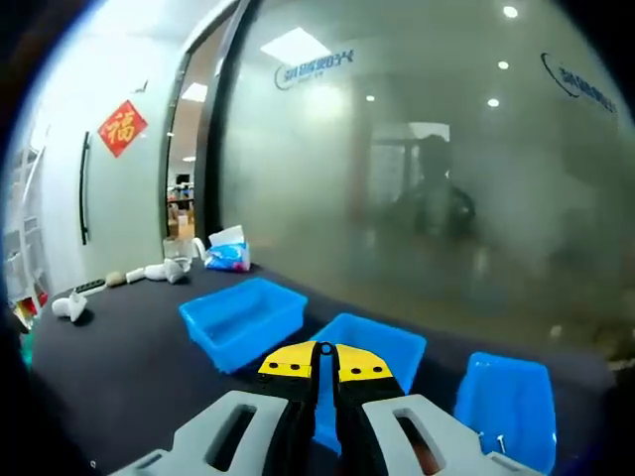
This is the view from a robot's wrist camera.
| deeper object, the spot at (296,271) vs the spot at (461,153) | spot at (296,271) |
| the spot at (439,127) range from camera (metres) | 0.266 |
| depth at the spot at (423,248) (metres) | 0.325 |
